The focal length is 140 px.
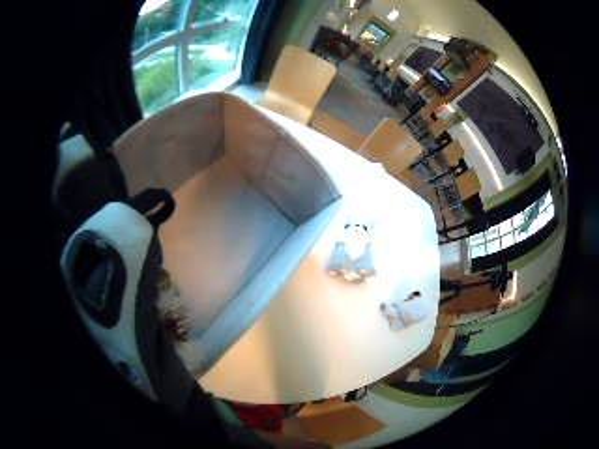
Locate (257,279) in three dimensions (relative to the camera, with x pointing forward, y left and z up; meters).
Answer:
(0.193, 0.069, -0.095)

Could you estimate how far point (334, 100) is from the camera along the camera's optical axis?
6.365 feet

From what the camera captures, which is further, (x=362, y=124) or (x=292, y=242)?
(x=362, y=124)

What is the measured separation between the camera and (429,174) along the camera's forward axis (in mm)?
2226

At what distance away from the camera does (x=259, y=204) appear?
29.9 centimetres

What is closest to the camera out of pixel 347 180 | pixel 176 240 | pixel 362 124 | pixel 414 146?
pixel 176 240

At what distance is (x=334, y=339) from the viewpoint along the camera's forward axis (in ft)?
0.804

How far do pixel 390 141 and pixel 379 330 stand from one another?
979 millimetres

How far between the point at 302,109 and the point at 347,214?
3.483 ft

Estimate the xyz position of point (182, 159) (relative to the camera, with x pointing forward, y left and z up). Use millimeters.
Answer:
(193, 221, 102)

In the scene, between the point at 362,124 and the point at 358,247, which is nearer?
the point at 358,247

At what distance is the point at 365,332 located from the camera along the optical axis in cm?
27.0

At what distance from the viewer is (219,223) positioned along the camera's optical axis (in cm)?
26.0

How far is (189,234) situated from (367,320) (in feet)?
1.482

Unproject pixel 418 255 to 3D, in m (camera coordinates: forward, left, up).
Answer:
(0.411, -0.414, -0.143)

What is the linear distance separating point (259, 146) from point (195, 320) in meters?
0.336

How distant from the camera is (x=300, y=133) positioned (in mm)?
433

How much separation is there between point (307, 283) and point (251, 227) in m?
0.165

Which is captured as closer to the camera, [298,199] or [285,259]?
[285,259]

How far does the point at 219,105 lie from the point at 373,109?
3.141 metres

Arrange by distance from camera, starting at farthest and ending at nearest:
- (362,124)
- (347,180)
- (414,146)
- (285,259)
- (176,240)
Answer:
1. (362,124)
2. (414,146)
3. (347,180)
4. (176,240)
5. (285,259)

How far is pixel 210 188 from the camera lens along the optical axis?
0.901 feet

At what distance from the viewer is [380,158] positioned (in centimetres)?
86.4
